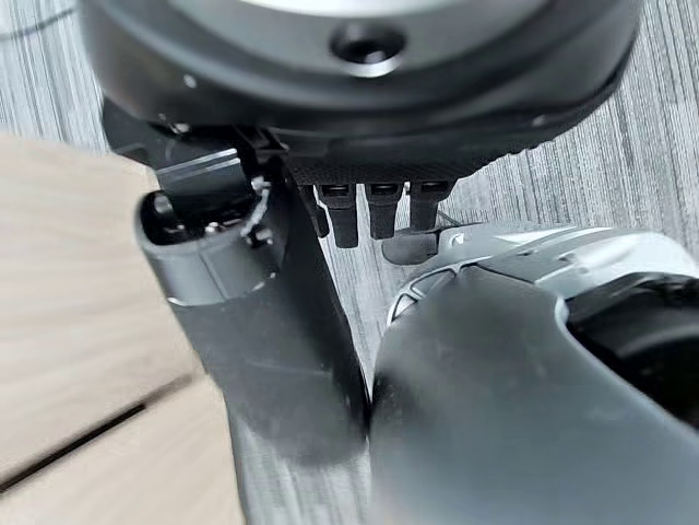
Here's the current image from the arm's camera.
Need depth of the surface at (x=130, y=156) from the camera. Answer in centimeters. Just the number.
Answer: 5.4
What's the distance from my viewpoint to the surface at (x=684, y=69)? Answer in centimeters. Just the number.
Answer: 47.7
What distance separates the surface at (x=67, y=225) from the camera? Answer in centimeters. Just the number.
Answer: 45.7
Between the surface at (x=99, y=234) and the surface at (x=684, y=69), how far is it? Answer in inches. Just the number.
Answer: 36.0
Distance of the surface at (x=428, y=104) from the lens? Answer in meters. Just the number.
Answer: 0.045
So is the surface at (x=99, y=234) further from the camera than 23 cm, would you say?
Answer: yes
